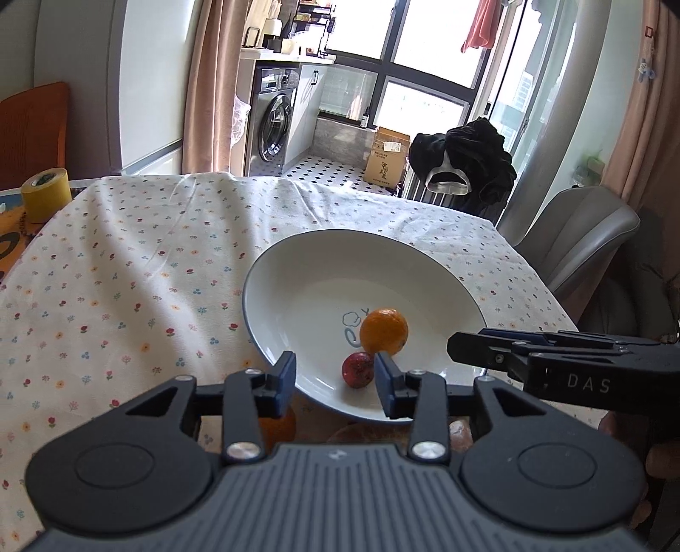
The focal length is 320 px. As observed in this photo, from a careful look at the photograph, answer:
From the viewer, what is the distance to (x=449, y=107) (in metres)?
2.356

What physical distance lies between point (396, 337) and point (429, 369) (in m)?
0.057

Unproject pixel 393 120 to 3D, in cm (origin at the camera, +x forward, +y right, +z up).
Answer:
(254.9, 51.6, 146.6)

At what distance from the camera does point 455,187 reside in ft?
3.736

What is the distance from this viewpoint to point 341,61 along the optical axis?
226.2 centimetres

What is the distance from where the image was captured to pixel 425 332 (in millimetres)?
287

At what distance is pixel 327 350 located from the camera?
247 millimetres

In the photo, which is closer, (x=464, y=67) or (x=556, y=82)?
(x=556, y=82)

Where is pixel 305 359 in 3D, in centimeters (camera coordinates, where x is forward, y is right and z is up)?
(23.4, -2.3, -5.8)

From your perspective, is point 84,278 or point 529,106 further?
point 529,106

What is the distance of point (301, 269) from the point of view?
0.953 feet

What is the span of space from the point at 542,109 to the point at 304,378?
1.594 metres

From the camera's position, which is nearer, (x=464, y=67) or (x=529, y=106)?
(x=529, y=106)

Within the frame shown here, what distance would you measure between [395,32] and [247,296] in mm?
2794

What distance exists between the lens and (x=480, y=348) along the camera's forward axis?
0.163m

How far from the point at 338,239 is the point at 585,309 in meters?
1.352

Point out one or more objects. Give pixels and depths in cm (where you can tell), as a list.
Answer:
- yellow tape roll [46,193]
- small dark red fruit [358,369]: 21.3 cm
- white plate [297,271]: 28.6 cm
- grey chair [582,237]

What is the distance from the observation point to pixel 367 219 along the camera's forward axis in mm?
445
